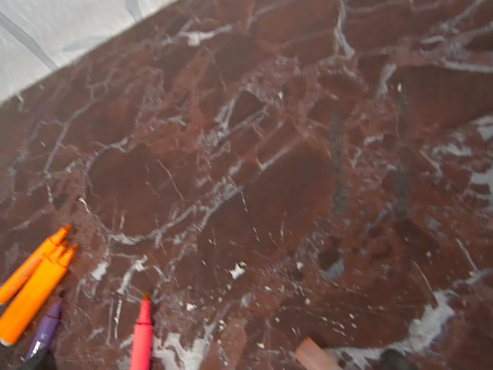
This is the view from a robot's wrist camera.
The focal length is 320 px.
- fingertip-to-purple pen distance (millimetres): 294
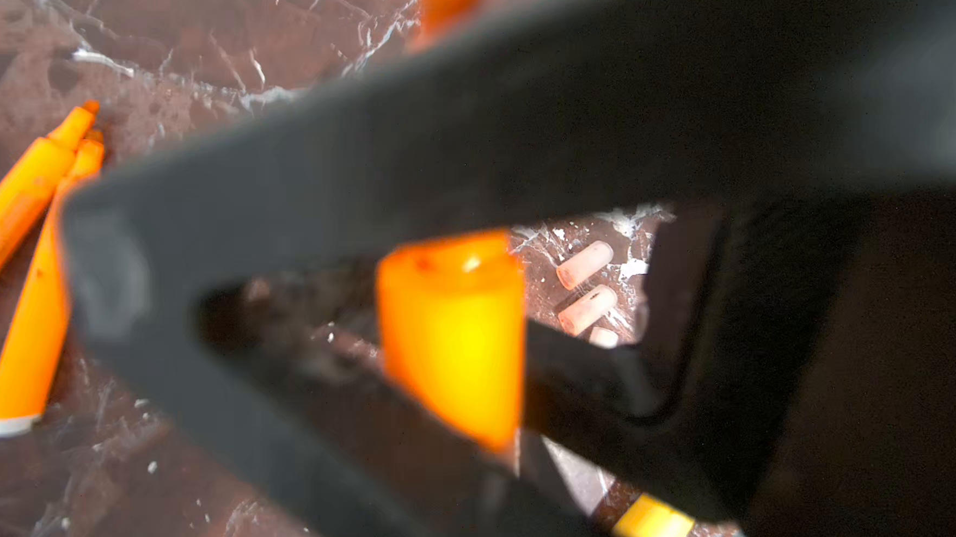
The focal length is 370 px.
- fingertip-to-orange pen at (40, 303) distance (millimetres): 191
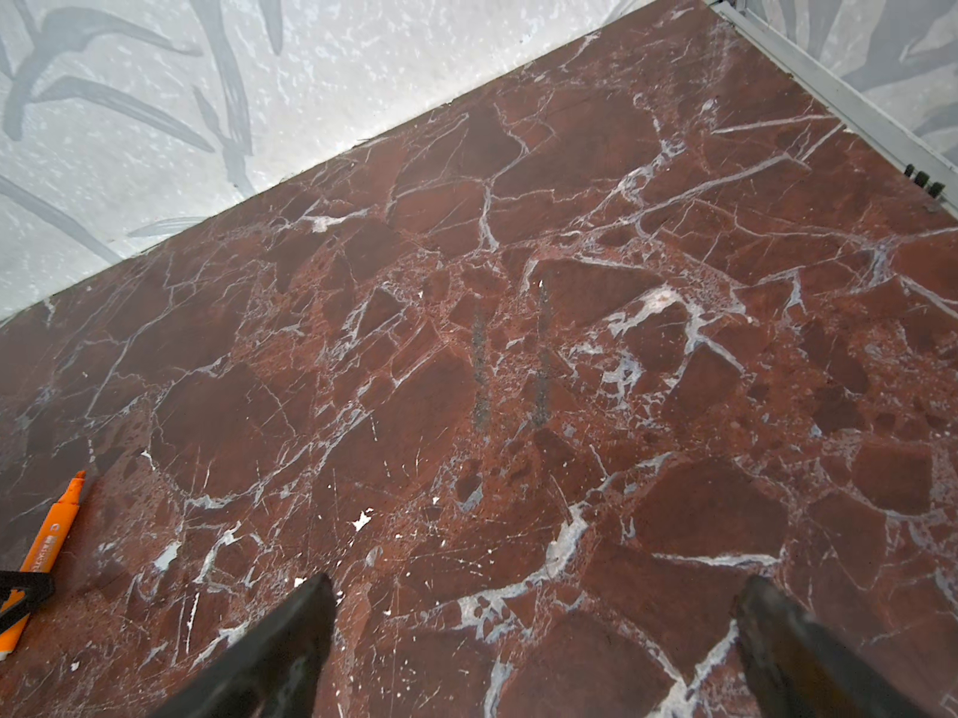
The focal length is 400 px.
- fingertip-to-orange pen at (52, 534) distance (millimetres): 434
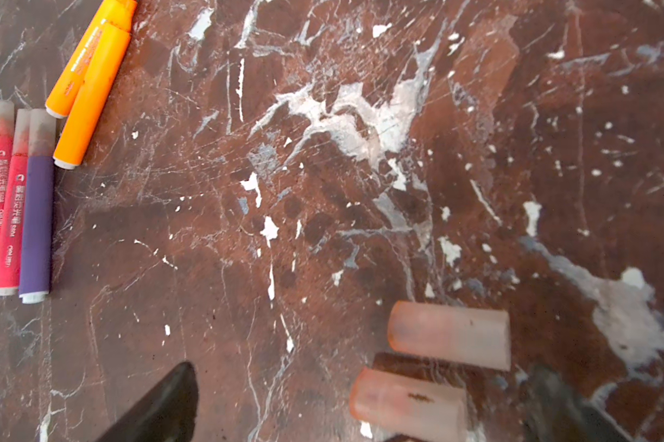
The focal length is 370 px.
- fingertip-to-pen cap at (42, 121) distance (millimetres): 313
